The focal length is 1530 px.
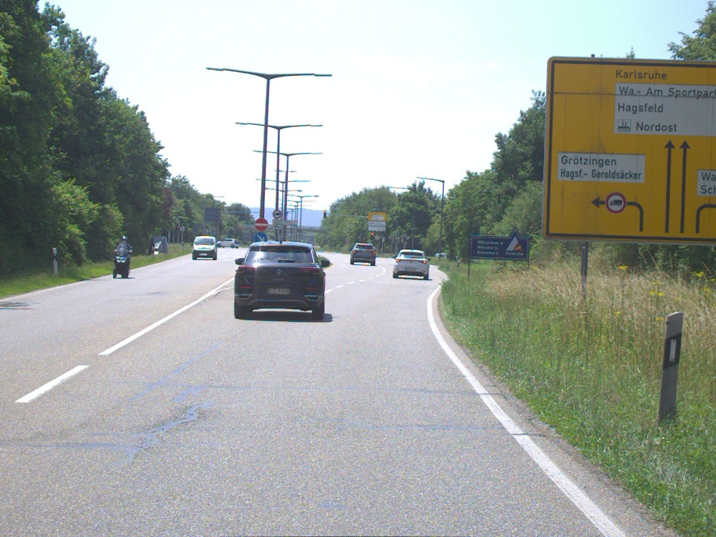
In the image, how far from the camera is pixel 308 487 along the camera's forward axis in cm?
952

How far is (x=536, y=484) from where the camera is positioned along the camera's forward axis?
9.89 meters

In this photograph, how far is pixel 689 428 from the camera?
12.2 metres

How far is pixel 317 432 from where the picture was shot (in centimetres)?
1237

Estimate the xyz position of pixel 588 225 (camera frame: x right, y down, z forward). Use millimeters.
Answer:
(3951, -729, 26314)

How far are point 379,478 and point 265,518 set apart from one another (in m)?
1.67

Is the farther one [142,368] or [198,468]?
[142,368]

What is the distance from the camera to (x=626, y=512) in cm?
892

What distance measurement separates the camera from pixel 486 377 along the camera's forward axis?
17767mm

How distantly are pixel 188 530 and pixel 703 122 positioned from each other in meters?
19.8

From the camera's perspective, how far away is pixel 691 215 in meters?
26.3

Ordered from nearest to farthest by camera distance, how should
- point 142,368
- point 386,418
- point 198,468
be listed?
point 198,468, point 386,418, point 142,368

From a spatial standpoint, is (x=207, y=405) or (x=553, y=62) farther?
(x=553, y=62)

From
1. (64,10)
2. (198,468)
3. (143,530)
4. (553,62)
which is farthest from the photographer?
(64,10)

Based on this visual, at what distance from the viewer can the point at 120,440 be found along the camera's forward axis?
11517 millimetres

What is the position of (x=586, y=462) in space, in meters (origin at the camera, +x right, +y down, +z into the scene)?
(1.64, 1.38, 11.06)

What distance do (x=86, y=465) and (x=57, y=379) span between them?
6400 mm

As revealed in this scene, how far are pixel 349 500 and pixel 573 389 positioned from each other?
6747 millimetres

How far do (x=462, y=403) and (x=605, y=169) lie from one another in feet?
40.7

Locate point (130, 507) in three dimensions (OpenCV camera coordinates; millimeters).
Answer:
(-1303, 1360, 8788)

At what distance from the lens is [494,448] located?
11629 millimetres

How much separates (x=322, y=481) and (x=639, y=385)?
6.27m
